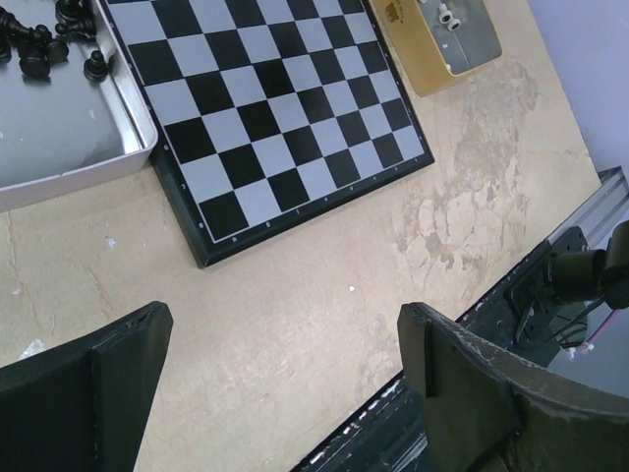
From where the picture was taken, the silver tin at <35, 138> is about 28.3 cm away.
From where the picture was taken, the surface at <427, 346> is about 12.5 cm away.
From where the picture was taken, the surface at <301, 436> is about 35.1 cm away.
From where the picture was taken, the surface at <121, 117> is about 31.4 cm away.
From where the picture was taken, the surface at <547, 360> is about 52.4 cm away.
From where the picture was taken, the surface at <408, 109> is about 45.5 cm away.
